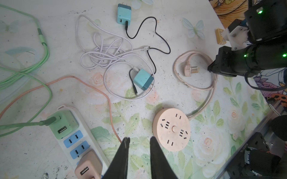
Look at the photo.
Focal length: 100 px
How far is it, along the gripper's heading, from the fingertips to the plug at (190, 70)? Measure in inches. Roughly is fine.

10 in

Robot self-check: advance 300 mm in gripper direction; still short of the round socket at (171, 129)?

no

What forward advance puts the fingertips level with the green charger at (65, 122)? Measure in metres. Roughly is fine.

0.06 m

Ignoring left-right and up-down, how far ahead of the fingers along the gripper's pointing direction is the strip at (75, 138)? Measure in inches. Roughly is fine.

3 in

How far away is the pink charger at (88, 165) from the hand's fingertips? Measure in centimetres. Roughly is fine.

13 cm

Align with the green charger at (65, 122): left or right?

left

